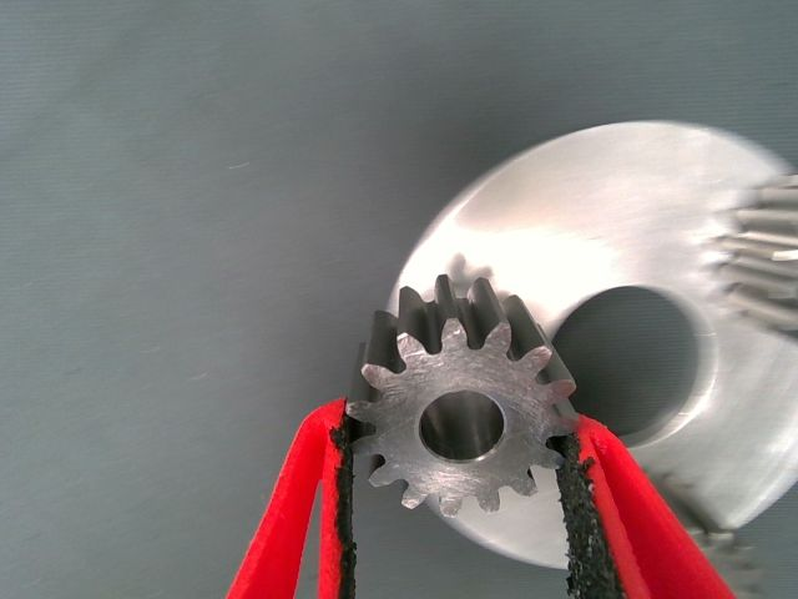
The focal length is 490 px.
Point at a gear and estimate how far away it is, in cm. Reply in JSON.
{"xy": [469, 381], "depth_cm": 8.4}
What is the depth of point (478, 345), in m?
0.083
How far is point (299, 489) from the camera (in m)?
0.075
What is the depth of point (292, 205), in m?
0.129
